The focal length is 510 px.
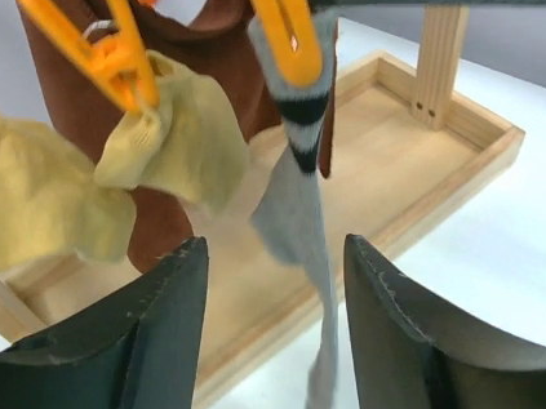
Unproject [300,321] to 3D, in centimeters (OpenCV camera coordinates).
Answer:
(2.5, 11.1, 48.8)

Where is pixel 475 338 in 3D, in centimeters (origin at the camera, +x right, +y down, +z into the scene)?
(3.0, 2.0, 7.5)

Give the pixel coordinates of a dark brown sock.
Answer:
(225, 10)

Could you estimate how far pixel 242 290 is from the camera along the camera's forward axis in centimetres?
53.0

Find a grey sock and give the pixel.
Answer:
(296,203)

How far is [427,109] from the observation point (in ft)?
2.069

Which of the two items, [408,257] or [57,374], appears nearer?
[57,374]

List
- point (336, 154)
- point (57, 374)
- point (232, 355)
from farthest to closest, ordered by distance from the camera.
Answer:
point (336, 154) > point (232, 355) > point (57, 374)

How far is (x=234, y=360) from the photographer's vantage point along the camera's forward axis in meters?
0.454

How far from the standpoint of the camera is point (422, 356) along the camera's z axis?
0.069 meters

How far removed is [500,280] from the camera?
515 millimetres

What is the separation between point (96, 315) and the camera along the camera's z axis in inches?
3.50

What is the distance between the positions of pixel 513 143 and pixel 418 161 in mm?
105

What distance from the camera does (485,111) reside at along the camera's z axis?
1.931ft

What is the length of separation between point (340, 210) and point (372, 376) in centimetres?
47.7

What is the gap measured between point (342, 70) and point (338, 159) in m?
0.139

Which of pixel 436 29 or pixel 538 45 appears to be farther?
pixel 538 45

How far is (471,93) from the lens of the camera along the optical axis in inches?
27.03

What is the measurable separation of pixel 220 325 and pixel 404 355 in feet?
1.461
